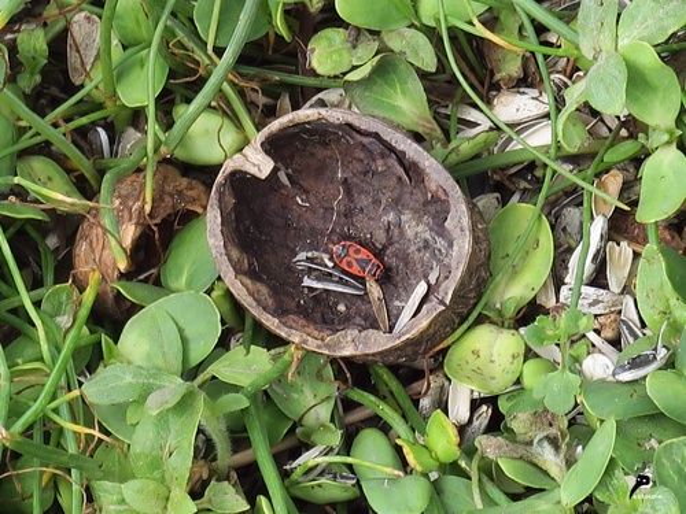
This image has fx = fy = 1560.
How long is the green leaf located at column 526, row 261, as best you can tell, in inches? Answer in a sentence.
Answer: The real-world length of the green leaf located at column 526, row 261 comes to approximately 0.8 in.
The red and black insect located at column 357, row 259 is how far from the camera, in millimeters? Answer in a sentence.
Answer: Measured from the camera, the red and black insect located at column 357, row 259 is 280 mm away.
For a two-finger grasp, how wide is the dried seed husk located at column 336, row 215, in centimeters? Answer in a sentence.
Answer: The span of the dried seed husk located at column 336, row 215 from edge to edge is 4.2 cm.
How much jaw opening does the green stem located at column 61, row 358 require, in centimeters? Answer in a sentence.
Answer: The green stem located at column 61, row 358 has a width of 0.2 cm.
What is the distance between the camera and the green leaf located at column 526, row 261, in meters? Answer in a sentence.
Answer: From the lens, the green leaf located at column 526, row 261 is about 0.278 m away.
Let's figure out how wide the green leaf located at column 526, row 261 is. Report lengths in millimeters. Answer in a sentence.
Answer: For the green leaf located at column 526, row 261, the width is 11 mm.
